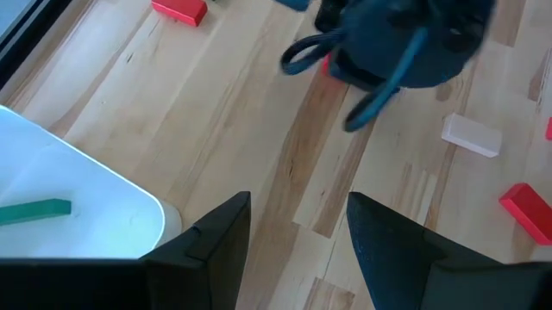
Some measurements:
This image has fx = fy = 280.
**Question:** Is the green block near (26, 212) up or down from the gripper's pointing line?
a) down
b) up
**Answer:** a) down

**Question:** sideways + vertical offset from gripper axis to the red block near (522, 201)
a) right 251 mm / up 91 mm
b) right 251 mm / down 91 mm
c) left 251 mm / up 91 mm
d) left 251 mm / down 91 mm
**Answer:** b) right 251 mm / down 91 mm

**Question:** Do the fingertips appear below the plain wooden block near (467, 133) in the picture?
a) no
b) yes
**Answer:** b) yes

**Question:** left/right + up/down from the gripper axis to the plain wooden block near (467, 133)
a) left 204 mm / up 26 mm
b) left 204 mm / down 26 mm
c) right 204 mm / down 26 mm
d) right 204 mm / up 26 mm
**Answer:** c) right 204 mm / down 26 mm

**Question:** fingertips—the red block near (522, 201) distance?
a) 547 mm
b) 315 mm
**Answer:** b) 315 mm

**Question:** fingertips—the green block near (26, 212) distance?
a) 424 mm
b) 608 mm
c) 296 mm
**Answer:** c) 296 mm

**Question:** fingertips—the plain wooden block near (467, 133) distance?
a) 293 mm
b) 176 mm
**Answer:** a) 293 mm

